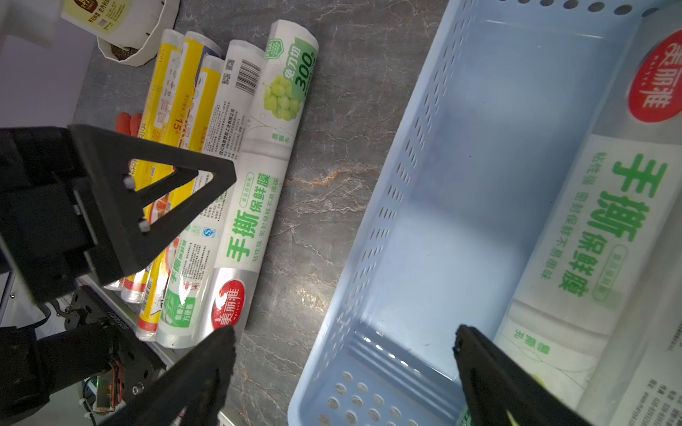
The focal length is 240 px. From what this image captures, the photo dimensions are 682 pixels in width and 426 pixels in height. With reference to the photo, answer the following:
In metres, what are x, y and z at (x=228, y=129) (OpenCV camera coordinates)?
(-0.114, -0.074, 0.241)

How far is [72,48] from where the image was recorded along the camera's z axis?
401 mm

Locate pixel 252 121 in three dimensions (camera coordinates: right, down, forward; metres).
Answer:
(-0.083, -0.076, 0.225)

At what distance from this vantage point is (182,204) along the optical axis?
0.141 metres

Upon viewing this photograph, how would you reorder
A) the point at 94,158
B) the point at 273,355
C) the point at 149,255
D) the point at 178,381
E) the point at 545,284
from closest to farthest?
the point at 178,381 < the point at 94,158 < the point at 149,255 < the point at 545,284 < the point at 273,355

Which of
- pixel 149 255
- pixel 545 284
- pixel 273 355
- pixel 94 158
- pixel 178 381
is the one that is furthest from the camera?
pixel 273 355

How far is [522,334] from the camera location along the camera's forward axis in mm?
151

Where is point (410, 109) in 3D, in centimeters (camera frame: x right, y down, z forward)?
(4.0, -5.5, 14.1)

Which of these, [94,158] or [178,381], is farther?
[94,158]

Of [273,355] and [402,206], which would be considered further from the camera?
[273,355]

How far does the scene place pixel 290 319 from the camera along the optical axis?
0.820 feet

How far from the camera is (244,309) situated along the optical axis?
0.240 metres

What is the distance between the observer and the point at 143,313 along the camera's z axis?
0.269 m

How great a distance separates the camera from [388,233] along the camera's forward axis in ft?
0.689

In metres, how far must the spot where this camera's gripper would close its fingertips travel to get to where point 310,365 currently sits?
0.071

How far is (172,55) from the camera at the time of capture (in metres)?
0.261

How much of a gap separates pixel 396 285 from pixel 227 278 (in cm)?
15.9

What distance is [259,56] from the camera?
0.786ft

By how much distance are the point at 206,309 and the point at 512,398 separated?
25.1 cm

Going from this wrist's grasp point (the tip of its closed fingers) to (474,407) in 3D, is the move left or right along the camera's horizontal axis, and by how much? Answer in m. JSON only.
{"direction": "right", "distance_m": 0.046}

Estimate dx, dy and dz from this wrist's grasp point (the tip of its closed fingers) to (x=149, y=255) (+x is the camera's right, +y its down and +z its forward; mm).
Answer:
(-100, -28, 27)

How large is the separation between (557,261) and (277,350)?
0.824 ft

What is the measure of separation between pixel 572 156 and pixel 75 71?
0.696 metres

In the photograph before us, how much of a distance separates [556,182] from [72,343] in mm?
535

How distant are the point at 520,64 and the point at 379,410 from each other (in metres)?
0.280

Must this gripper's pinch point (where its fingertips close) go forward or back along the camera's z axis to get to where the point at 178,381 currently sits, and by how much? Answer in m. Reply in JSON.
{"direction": "back", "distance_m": 0.027}

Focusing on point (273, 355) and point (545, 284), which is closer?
point (545, 284)
